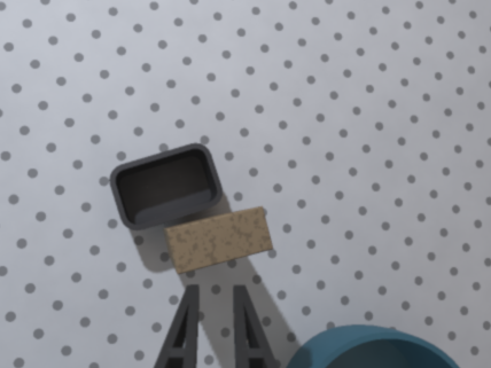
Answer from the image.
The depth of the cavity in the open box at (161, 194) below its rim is 0.039 m.
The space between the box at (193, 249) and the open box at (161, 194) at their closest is 0.004 m.
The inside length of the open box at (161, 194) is 0.075 m.
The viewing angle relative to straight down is 14 degrees.
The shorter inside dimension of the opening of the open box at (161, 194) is 0.045 m.
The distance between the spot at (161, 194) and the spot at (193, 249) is 0.147 m.
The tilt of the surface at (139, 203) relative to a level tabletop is 0 degrees.
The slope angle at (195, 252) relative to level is 0 degrees.
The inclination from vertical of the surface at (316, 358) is 2 degrees.
